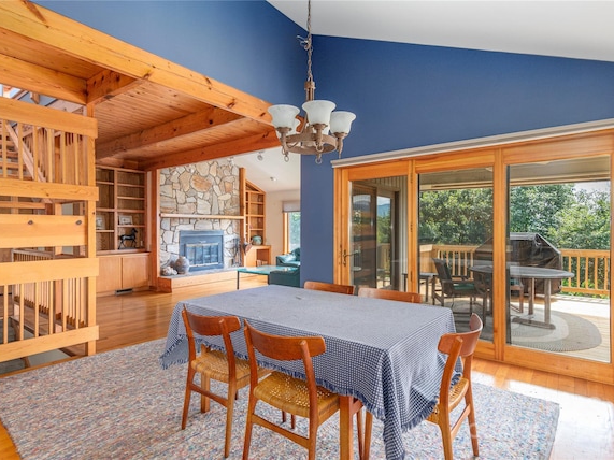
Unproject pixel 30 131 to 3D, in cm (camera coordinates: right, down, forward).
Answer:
(-382, -136, 484)

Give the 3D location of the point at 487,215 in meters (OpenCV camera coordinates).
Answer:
(1.73, -0.14, 3.28)

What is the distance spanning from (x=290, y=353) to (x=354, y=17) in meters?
3.26

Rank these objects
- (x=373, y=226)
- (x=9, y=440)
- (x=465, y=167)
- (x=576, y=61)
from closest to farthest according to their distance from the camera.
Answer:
(x=9, y=440), (x=576, y=61), (x=465, y=167), (x=373, y=226)

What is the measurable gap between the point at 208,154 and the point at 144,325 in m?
3.09

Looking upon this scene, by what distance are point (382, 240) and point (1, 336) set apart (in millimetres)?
4783

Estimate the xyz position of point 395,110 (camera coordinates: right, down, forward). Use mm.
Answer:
(961, -1306, 3747)

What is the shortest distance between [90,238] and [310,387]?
3.02 m

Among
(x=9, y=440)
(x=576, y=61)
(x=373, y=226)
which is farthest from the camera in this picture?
(x=373, y=226)

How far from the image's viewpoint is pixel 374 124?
390 centimetres

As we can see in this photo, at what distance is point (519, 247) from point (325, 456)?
2467 millimetres

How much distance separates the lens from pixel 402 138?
3703 mm

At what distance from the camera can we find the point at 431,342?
184cm

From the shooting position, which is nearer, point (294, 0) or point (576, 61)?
point (576, 61)

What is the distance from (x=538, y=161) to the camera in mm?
3002

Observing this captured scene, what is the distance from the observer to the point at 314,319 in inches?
76.4

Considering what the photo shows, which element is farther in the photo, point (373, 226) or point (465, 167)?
point (373, 226)

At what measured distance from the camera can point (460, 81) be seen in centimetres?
330

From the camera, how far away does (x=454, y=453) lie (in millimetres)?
1919

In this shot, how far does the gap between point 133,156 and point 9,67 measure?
3885mm

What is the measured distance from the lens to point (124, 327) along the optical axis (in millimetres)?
4468

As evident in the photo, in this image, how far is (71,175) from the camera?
3.63 m

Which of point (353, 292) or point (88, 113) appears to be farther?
point (88, 113)
